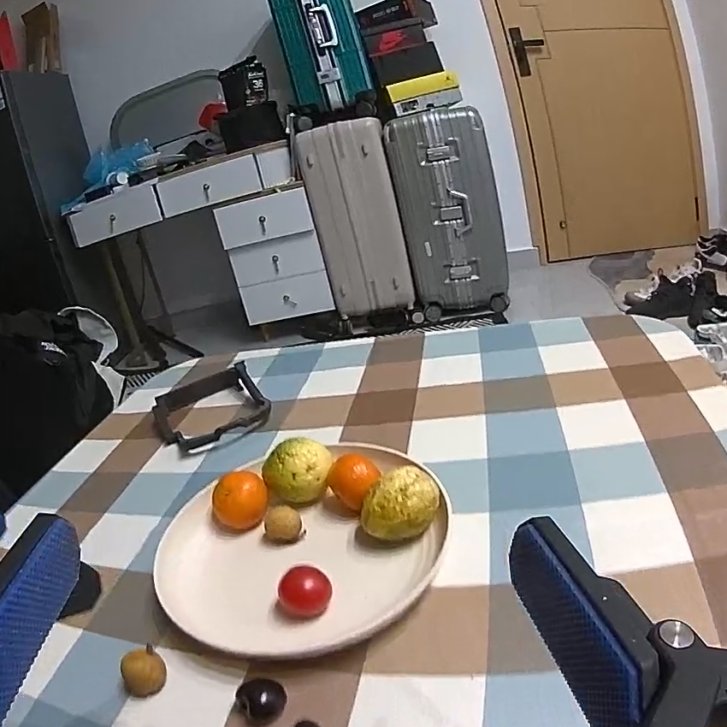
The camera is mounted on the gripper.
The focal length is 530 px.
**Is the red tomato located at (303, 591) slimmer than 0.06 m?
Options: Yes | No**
Yes

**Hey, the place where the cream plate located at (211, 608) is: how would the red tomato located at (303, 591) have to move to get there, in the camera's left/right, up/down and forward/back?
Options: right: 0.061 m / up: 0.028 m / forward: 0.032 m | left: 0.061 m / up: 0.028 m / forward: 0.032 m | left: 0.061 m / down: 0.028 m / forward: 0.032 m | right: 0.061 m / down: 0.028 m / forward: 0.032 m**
left: 0.061 m / down: 0.028 m / forward: 0.032 m

